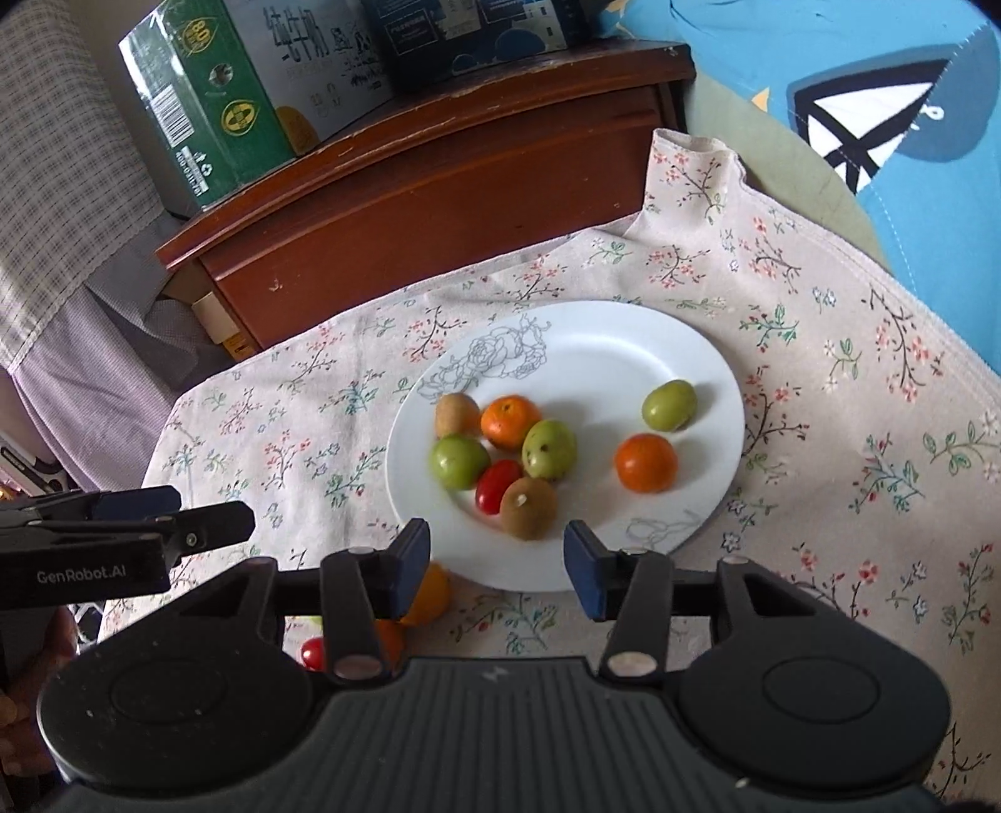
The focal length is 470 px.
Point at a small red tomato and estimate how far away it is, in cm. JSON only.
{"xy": [497, 484], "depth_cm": 22.8}
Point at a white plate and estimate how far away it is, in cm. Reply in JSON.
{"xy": [595, 338], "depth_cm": 29.7}
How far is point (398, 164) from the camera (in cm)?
32.0
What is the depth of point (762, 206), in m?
0.211
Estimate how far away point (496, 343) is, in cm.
31.7
